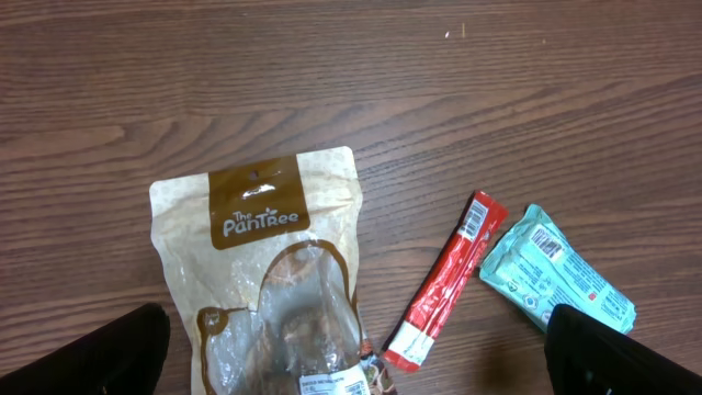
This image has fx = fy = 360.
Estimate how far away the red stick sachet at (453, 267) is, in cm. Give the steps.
Real size ≈ 15.8 cm
Endpoints: (397, 366), (493, 199)
Apparent size = √((493 - 397)² + (366 - 199)²) = 193 px
Distance from the camera = focal length · real size / apparent size = 360 · 15.8 / 193 = 29.5 cm
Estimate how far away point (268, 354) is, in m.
0.257
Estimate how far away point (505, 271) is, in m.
0.289
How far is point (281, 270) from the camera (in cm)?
25.5
